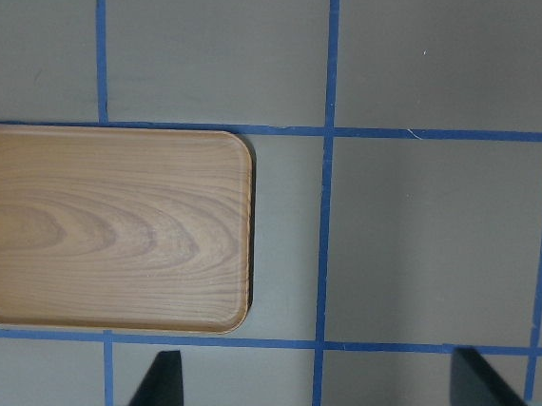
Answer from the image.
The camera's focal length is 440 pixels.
**Estimate how far from the lens pixel (x=43, y=68) is.
(1) 227.7 centimetres
(2) 21.5 centimetres
(3) 103.7 centimetres
(4) 47.2 centimetres**
4

**What's the depth to pixel (x=245, y=136)?
(1) 29.7 centimetres
(2) 120.0 centimetres
(3) 75.4 centimetres
(4) 47.3 centimetres**
4

**What distance separates pixel (x=1, y=174) from the camera?
(1) 99.2 centimetres
(2) 201.6 centimetres
(3) 48.8 centimetres
(4) 410.1 centimetres**
3

**Give me the depth of pixel (x=135, y=97).
(1) 12.5 centimetres
(2) 47.2 centimetres
(3) 24.3 centimetres**
2

**Depth to pixel (x=311, y=62), please.
(1) 31.7 centimetres
(2) 46.0 centimetres**
2

**What is the true 3D distance from pixel (x=106, y=21) to pixel (x=311, y=62)?
(1) 75.0 centimetres
(2) 11.8 centimetres
(3) 40.5 centimetres
(4) 21.9 centimetres**
4

